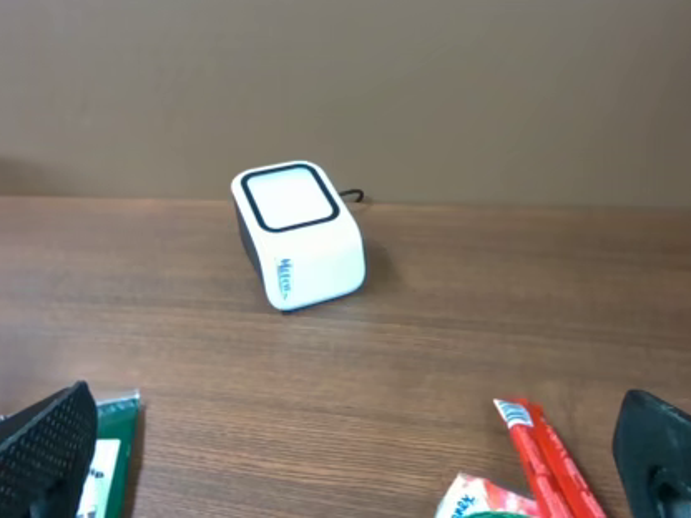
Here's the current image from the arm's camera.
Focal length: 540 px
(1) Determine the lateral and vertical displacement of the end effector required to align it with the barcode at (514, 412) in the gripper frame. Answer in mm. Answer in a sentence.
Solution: To line the gripper up with the barcode at (514, 412) in its own frame, it should move 93 millimeters right and 165 millimeters down.
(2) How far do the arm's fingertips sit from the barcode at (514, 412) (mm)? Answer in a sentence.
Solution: The Euclidean distance from the gripper fingertips to the barcode at (514, 412) is 254 millimeters.
